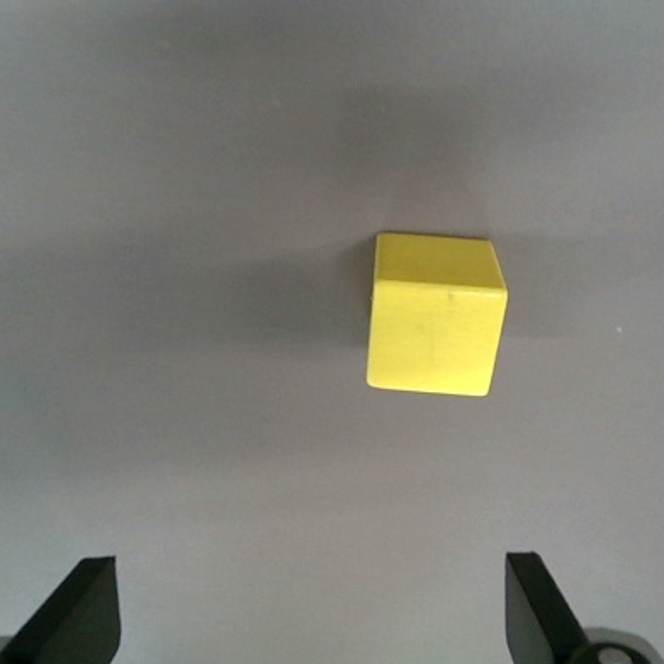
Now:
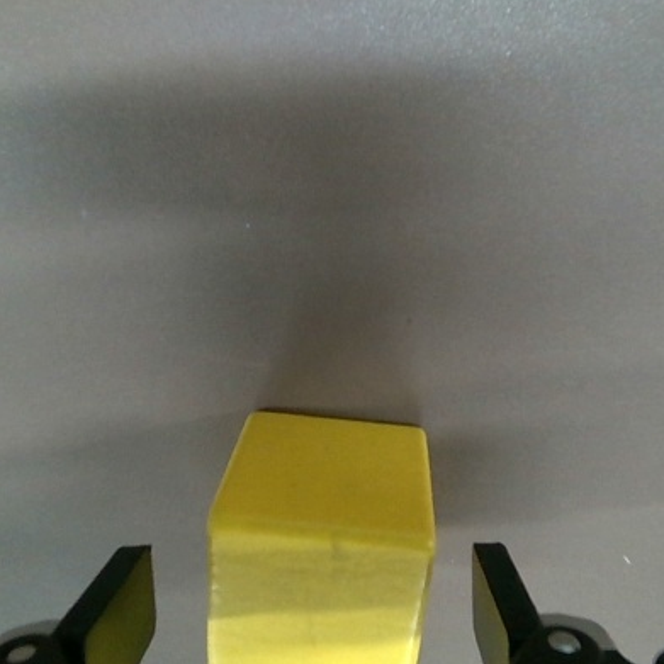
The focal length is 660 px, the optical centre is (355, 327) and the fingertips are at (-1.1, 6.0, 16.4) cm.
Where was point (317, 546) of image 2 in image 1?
[439, 296]
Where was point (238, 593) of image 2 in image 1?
[389, 329]
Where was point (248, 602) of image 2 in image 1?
[395, 334]
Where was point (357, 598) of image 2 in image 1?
[461, 330]
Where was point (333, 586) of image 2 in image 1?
[447, 323]
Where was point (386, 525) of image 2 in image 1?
[479, 285]
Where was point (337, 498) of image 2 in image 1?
[446, 274]
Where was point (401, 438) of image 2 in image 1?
[478, 246]
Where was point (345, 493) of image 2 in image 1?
[451, 271]
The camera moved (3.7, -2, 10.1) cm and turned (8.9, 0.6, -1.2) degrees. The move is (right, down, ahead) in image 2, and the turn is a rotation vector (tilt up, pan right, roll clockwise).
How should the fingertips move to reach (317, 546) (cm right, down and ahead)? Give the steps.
Match in image 1: (439, 296)
Lens distortion: small
Without the rotation = (439, 296) rotated by (-8.9, -0.6, 1.2) degrees = (432, 400)
Disparity in y = 400 - 546 = -146 px
Pixels from centre = 400 - 327 = 73 px
Depth = (focal length * move down - pixels from centre * move ahead) / disparity = (660 * (-2) - 73 * 10.1) / (-146) = (-1320 - 737.3) / (-146) = -2057.3 / (-146) = 14.1 cm
Right of the camera = (x - centre x) * depth / focal length = (317 - 355) * 14.1 / 660 = -0.8 cm
Down from the camera = (y - centre y) * depth / focal length = (546 - 327) * 14.1 / 660 = 4.7 cm
From the fingertips = (right, down, depth) - fingertips = (-0.8, 4.7, 14.1) - (-1.1, 6.0, 16.4) = (0.3, -1.3, -2.3) cm
Would the fingertips close on that exact spot? maybe
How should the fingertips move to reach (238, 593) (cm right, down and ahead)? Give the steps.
Match in image 1: (389, 329)
Lens distortion: small
Without the rotation = (389, 329) rotated by (-8.9, -0.6, 1.2) degrees = (381, 433)
Disparity in y = 433 - 593 = -160 px
Pixels from centre = 433 - 327 = 106 px
Depth = (focal length * move down - pixels from centre * move ahead) / disparity = (660 * (-2) - 106 * 10.1) / (-160) = (-1320 - 1070.6) / (-160) = -2390.6 / (-160) = 14.9 cm
Right of the camera = (x - centre x) * depth / focal length = (238 - 355) * 14.9 / 660 = -2.6 cm
Down from the camera = (y - centre y) * depth / focal length = (593 - 327) * 14.9 / 660 = 6.0 cm
From the fingertips = (right, down, depth) - fingertips = (-2.6, 6.0, 14.9) - (-1.1, 6.0, 16.4) = (-1.5, 0.0, -1.5) cm
Would the fingertips close on that exact spot? yes
